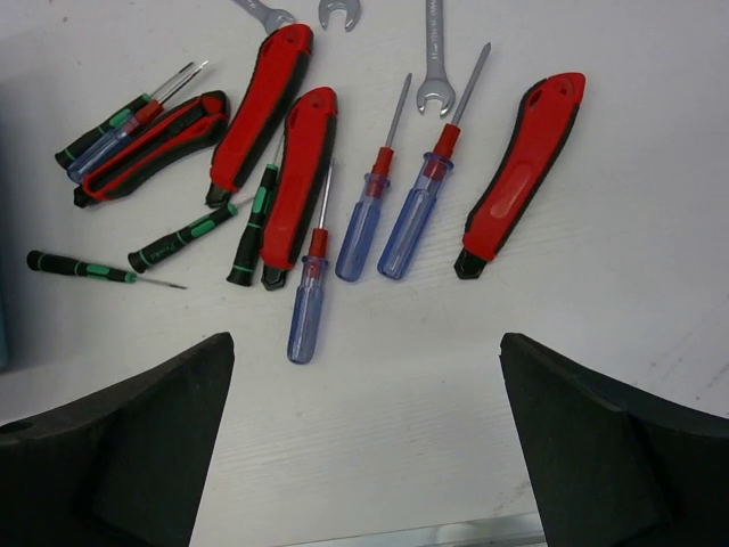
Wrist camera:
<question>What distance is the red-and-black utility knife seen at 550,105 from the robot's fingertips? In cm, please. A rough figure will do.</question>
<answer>approximately 24 centimetres</answer>
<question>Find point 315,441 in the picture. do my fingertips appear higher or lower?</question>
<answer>higher</answer>
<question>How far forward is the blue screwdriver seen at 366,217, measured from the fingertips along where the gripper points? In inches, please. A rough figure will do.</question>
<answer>approximately 7 inches</answer>
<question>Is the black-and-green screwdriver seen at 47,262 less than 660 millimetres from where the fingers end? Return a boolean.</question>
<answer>true</answer>
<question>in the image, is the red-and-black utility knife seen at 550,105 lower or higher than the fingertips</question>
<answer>higher</answer>
